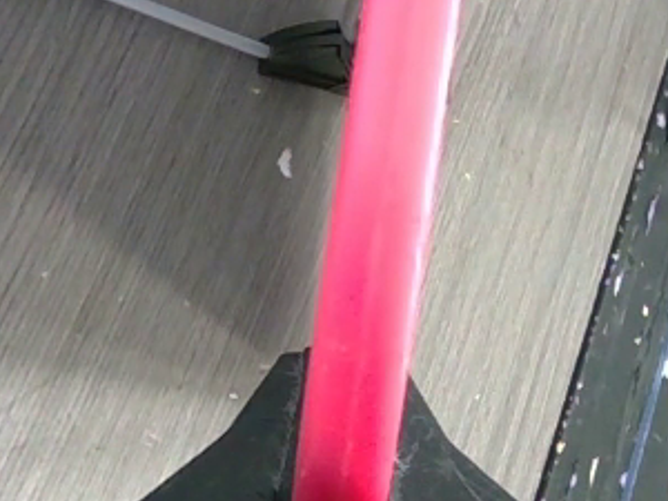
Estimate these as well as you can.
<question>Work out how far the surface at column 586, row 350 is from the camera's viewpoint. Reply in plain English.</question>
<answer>The surface at column 586, row 350 has a depth from the camera of 18.0 inches.</answer>
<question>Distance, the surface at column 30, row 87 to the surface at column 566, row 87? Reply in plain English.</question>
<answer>The surface at column 30, row 87 and the surface at column 566, row 87 are 10.4 inches apart.</answer>
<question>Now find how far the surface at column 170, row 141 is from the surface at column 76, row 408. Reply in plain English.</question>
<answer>The distance separating the surface at column 76, row 408 and the surface at column 170, row 141 is roughly 3.5 inches.</answer>
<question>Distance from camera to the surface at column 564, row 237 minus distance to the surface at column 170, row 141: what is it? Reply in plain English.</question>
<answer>From the camera, the surface at column 564, row 237 is more distant than the surface at column 170, row 141 by 5.5 inches.</answer>
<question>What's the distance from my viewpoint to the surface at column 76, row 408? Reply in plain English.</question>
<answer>The camera sees the surface at column 76, row 408 at a depth of 11.4 inches.</answer>
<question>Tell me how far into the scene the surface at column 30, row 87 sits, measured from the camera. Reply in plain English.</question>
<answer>From where the picture was taken, the surface at column 30, row 87 is about 11.1 inches away.</answer>
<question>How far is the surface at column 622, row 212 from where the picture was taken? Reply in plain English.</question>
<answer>Relative to the camera, the surface at column 622, row 212 sits at a depth of 19.0 inches.</answer>
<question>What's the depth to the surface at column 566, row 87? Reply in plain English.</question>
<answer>The photo places the surface at column 566, row 87 at a depth of 17.9 inches.</answer>
